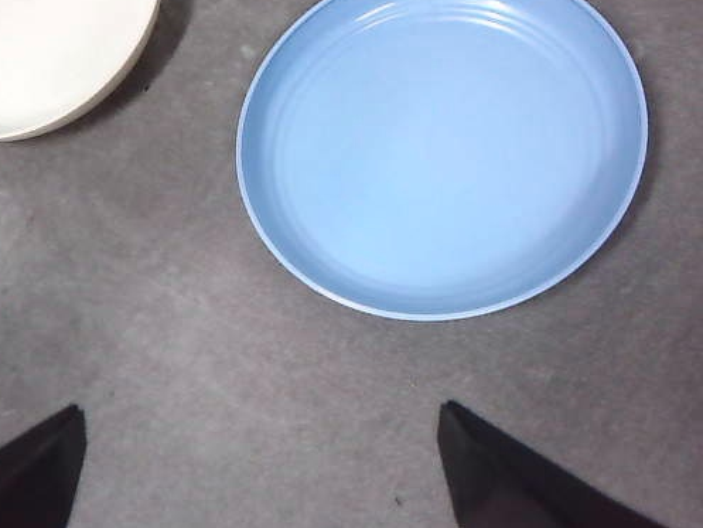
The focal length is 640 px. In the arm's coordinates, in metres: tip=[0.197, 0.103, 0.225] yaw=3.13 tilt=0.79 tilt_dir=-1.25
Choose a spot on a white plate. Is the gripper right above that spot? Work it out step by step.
White plate: at (23, 34)
Going straight down, the gripper lands at: (389, 480)
Gap right in the picture ≈ -0.228 m
Gap up in the picture ≈ 0.291 m
Picture right, in the arm's axes = (cos(yaw), sin(yaw)) = (cos(3.13), sin(3.13)) = (-1.000, 0.012)
Picture up, in the arm's axes = (-sin(yaw), cos(yaw)) = (-0.012, -1.000)
Move = gap right × picture right + gap up × picture up = -0.228 × (-1.000, 0.012) + 0.291 × (-0.012, -1.000) = (0.225, -0.294) m
Goal = tip + move = (0.197, 0.103) + (0.225, -0.294) = (0.422, -0.191) m
Distance to move = √(0.225² + (-0.294)²) = 0.370 m
Lined up (within 0.02 m)? 0.370 ≥ 0.02, so no
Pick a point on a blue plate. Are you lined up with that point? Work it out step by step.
Blue plate: at (442, 130)
Going straight down, the gripper lands at: (389, 480)
Gap right in the picture ≈ 0.040 m
Gap up in the picture ≈ 0.177 m
Picture right, in the arm's axes = (cos(yaw), sin(yaw)) = (cos(3.13), sin(3.13)) = (-1.000, 0.012)
Picture up, in the arm's axes = (-sin(yaw), cos(yaw)) = (-0.012, -1.000)
Move = gap right × picture right + gap up × picture up = 0.040 × (-1.000, 0.012) + 0.177 × (-0.012, -1.000) = (-0.042, -0.177) m
Goal = tip + move = (0.197, 0.103) + (-0.042, -0.177) = (0.155, -0.074) m
Distance to move = √((-0.042)² + (-0.177)²) = 0.182 m
Lined up (within 0.02 m)? 0.182 ≥ 0.02, so no
